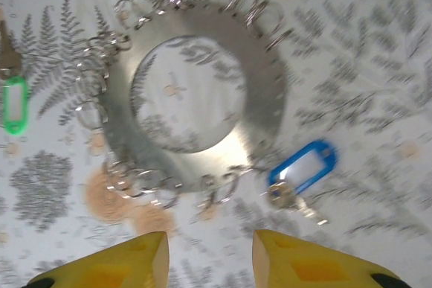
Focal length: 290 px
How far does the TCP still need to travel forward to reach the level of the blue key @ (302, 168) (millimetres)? 92 mm.
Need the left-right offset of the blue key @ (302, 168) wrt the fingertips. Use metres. Right: 0.061 m.
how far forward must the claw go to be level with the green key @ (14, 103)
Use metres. 0.161 m.
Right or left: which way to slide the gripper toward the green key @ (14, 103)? Left.
